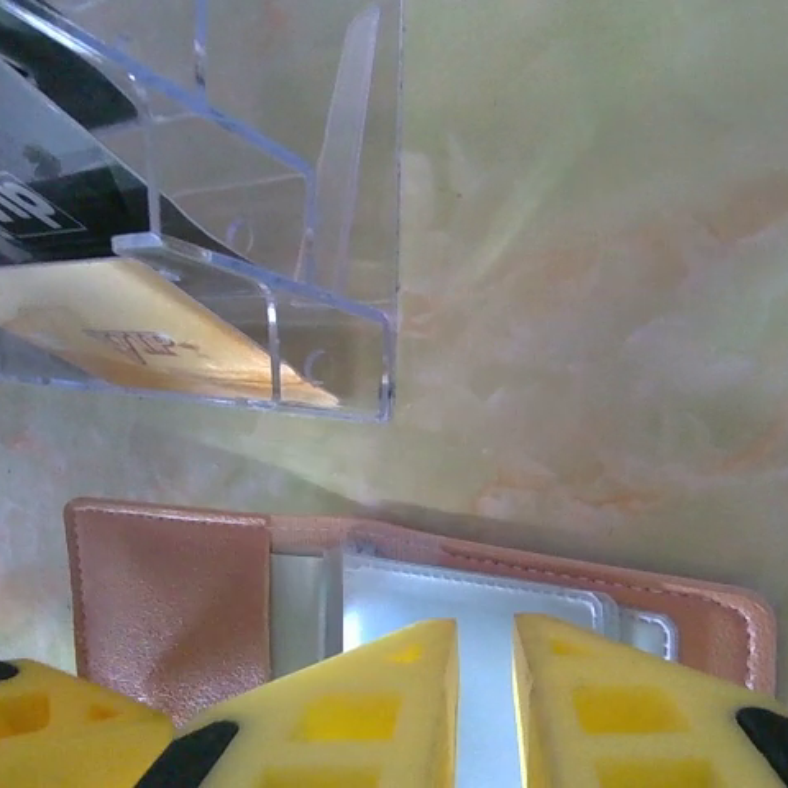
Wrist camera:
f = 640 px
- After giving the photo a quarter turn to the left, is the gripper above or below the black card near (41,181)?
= above
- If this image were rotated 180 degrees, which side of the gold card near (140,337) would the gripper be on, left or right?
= left
